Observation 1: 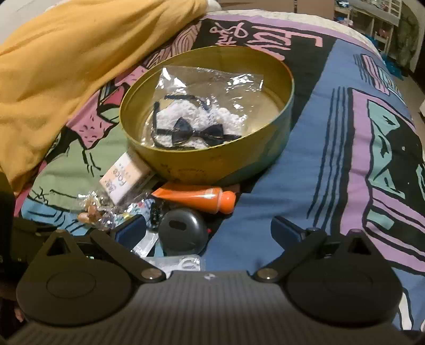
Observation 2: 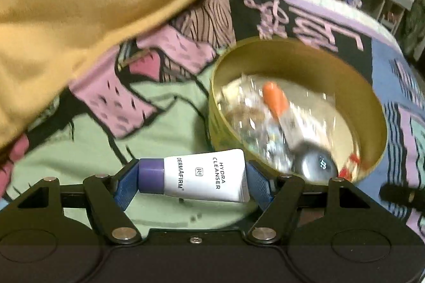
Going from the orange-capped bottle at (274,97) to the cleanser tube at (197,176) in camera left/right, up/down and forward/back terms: 12.1 centimetres left, 5.3 centimetres down and 22.5 centimetres back.
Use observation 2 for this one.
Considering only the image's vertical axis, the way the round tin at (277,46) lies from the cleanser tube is up.
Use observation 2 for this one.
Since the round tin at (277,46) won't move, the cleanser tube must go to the right in the image to meet it.
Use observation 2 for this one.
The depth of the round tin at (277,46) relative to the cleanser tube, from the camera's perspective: farther.
